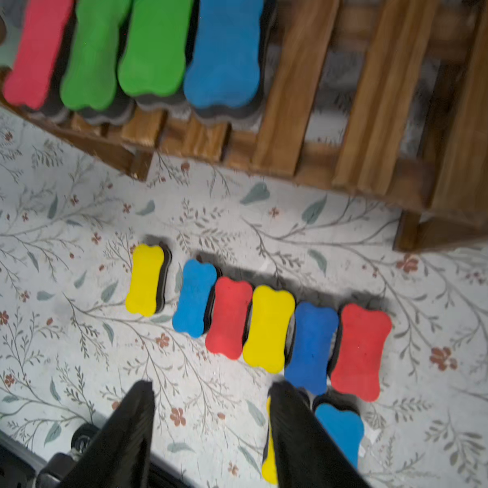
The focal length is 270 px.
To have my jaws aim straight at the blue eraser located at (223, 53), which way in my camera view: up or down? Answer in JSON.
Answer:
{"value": "up"}
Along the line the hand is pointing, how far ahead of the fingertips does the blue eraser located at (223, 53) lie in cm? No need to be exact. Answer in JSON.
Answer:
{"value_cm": 9}
